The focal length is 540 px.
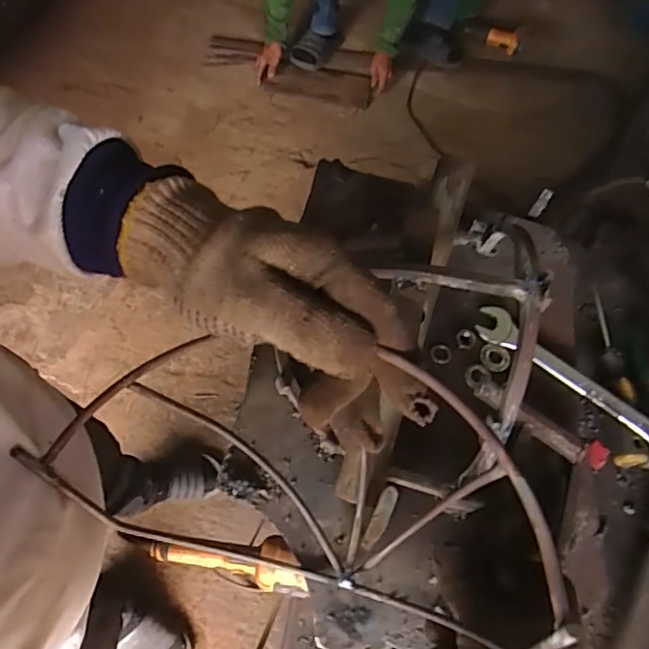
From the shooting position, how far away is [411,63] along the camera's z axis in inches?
70.16

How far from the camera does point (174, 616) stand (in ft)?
3.560

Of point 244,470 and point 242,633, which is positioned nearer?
point 244,470

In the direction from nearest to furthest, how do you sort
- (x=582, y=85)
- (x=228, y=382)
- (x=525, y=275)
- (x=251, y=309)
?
(x=251, y=309)
(x=525, y=275)
(x=228, y=382)
(x=582, y=85)

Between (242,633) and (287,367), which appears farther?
(242,633)

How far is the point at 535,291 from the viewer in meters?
0.369

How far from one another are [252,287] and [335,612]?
25.7 cm

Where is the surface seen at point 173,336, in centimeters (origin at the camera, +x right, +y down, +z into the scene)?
(-37.5, 3.0, 136.0)

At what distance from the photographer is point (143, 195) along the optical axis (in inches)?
10.41

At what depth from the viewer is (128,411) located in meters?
1.260

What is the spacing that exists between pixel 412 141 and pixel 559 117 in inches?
20.37

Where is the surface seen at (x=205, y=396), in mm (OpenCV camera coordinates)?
(-284, 172, 1303)

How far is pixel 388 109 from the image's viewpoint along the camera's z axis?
5.733ft

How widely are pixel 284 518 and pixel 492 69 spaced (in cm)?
184.2

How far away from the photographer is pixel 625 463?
443mm

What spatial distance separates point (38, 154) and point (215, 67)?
170.7cm

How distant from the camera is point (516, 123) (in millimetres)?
1767

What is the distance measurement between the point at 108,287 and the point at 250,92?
0.786 meters

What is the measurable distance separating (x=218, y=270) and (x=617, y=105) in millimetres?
1839

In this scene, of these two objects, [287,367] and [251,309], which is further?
[287,367]

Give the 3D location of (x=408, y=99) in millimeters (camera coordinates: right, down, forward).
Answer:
(281, -752, 1773)

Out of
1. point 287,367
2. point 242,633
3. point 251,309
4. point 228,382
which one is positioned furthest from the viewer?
point 228,382

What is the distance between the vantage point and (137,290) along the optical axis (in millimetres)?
1394
